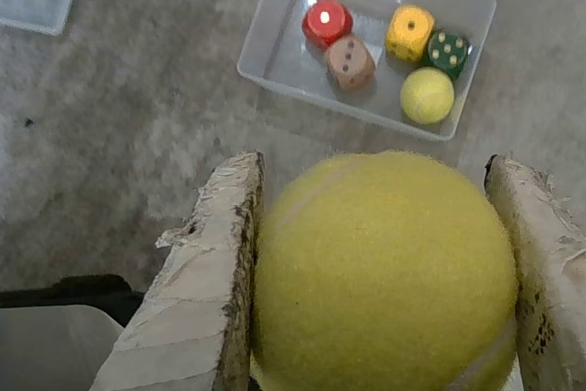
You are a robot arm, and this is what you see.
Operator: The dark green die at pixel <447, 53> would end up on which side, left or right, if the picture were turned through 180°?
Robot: left
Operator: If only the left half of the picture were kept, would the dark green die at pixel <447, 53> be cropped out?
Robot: yes
